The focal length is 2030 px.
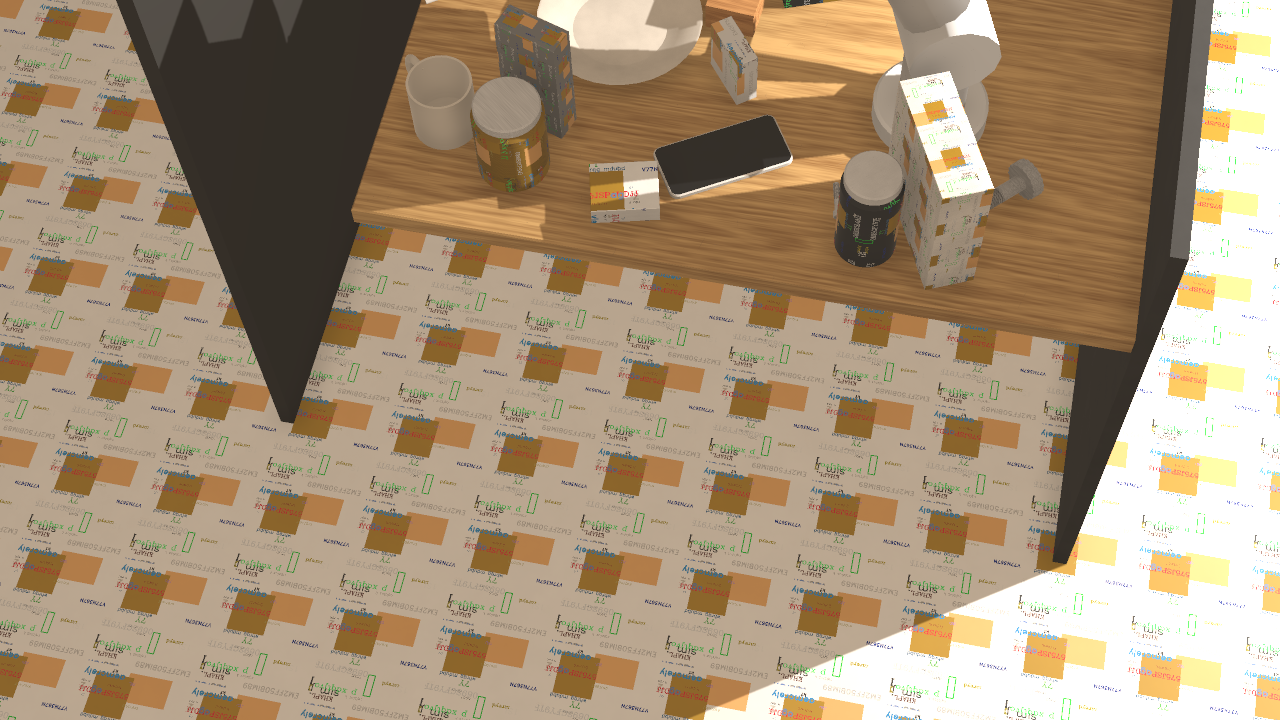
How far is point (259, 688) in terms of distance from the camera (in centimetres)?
281.6

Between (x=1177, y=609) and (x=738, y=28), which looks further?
(x=1177, y=609)

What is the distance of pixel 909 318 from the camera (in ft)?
10.096

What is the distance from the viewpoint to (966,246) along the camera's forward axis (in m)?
2.315

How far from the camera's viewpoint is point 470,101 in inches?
96.44

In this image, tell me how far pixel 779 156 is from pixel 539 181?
293 millimetres

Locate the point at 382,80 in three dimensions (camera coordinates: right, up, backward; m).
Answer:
(-0.403, 0.437, -3.172)

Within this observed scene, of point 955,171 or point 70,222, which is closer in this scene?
point 955,171

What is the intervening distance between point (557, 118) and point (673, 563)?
73.8 cm

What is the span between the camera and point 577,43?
8.417 feet

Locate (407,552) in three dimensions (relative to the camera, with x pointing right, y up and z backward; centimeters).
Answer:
(-33.4, -27.6, -291.0)

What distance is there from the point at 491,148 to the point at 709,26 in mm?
370

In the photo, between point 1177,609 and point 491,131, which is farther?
point 1177,609

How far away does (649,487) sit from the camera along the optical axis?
2.951 m

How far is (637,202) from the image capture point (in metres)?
2.421

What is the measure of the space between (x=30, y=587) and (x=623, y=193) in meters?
1.105

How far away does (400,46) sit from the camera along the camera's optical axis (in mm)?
3242
